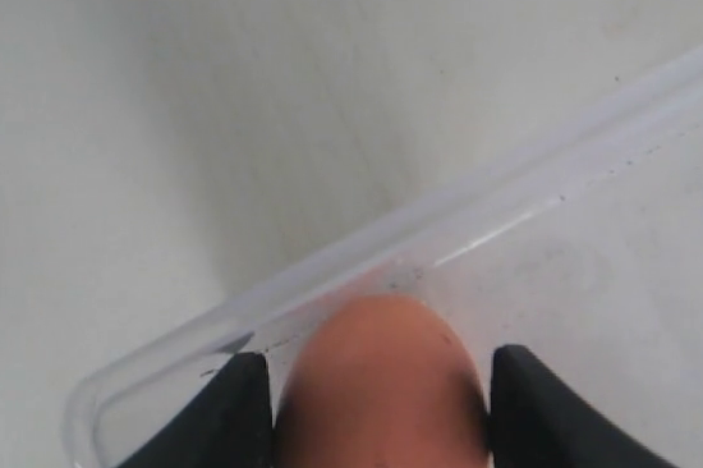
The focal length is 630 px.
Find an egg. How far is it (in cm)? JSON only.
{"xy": [380, 431], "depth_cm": 10.1}
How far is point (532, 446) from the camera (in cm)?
9.4
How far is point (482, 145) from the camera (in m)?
0.146
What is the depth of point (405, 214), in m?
0.149
